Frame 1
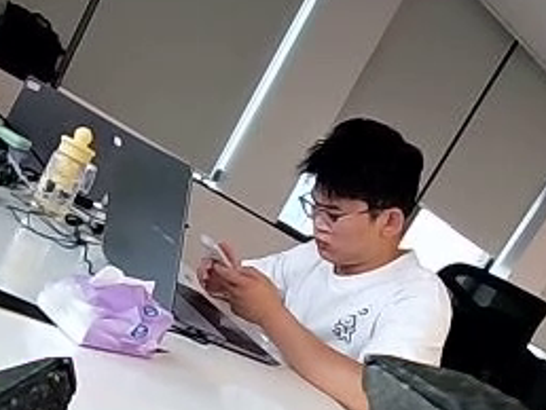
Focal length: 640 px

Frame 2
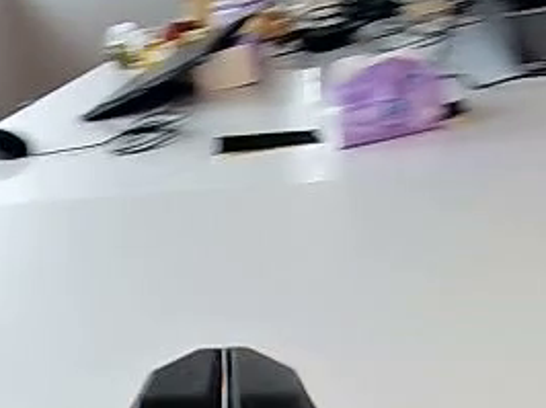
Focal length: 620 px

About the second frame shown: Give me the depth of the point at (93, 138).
approximately 0.904 m
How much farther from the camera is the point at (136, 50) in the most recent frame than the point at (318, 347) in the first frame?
0.256 m
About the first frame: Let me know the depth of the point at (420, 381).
approximately 0.083 m
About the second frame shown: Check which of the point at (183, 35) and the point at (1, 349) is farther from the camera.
the point at (183, 35)
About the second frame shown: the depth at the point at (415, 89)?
approximately 0.694 m
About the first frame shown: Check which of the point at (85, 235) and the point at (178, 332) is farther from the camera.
the point at (85, 235)
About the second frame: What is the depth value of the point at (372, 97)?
approximately 0.694 m
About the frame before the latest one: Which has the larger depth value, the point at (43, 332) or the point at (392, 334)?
the point at (392, 334)
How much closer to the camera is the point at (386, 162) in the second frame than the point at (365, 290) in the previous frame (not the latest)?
0.626 m
